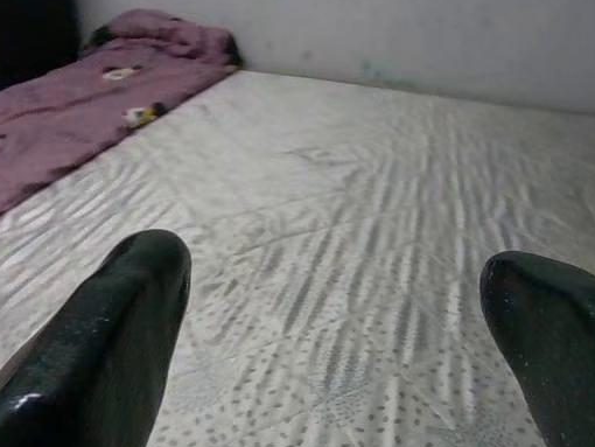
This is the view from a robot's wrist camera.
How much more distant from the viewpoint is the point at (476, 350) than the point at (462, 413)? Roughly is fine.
roughly 75 mm
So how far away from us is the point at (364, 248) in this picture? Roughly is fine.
roughly 732 mm
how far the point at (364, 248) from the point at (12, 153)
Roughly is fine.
roughly 710 mm
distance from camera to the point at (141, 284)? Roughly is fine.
roughly 77 mm
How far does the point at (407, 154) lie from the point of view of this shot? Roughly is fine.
roughly 1026 mm
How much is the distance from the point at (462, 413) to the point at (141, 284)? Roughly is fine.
roughly 496 mm
